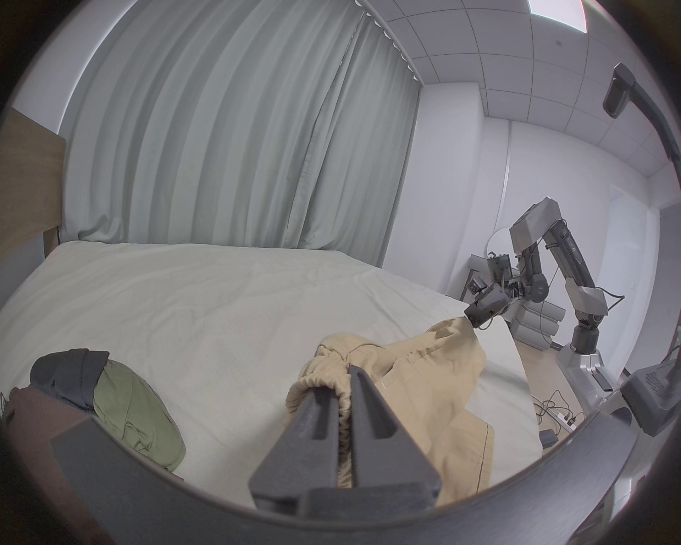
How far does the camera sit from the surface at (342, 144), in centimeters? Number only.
130.4

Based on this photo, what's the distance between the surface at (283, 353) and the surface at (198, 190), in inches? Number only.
39.7

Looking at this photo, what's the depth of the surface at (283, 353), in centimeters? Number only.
32.2

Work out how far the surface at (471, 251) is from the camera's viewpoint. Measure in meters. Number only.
2.178

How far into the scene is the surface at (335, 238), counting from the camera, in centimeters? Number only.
165.9

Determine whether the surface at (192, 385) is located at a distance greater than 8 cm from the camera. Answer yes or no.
yes

